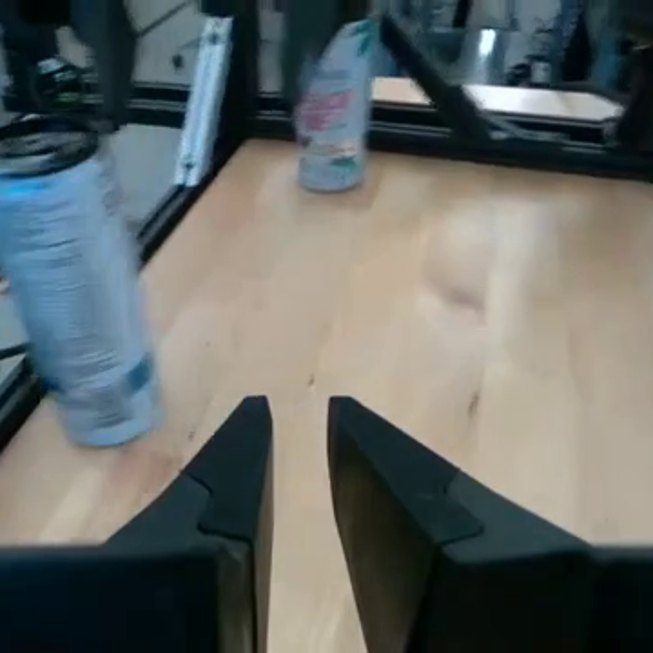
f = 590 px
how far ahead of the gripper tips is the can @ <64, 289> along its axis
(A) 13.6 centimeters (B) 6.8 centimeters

A

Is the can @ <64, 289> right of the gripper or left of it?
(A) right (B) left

B

